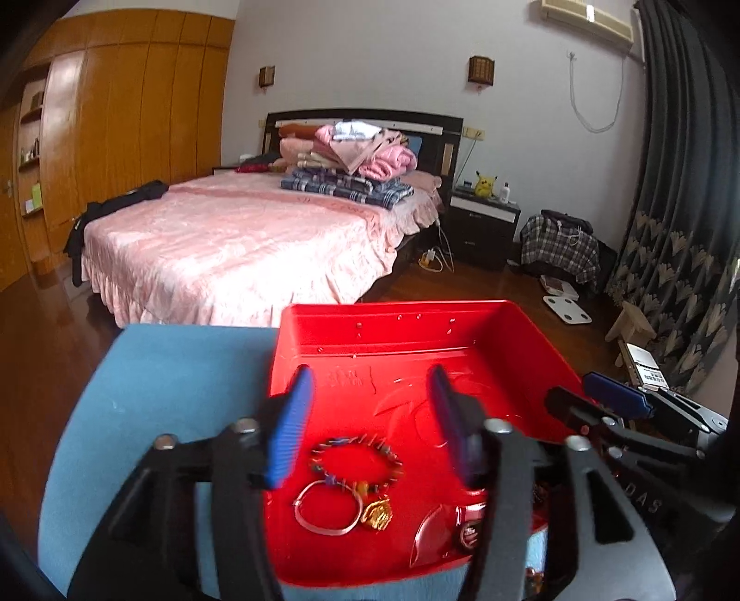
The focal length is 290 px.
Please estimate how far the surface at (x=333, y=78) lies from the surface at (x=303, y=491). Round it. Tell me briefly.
About 9 feet apart.
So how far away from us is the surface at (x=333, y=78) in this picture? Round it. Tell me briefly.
About 6 feet.
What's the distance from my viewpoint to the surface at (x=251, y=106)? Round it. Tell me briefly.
Roughly 8 feet.
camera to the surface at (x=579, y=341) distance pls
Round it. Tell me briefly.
4 feet.
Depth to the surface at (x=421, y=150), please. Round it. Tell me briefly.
Depth: 6 feet.
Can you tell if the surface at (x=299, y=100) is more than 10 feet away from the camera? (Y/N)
N
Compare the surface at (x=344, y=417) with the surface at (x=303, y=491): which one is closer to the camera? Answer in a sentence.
Pretty sure it's the surface at (x=303, y=491).
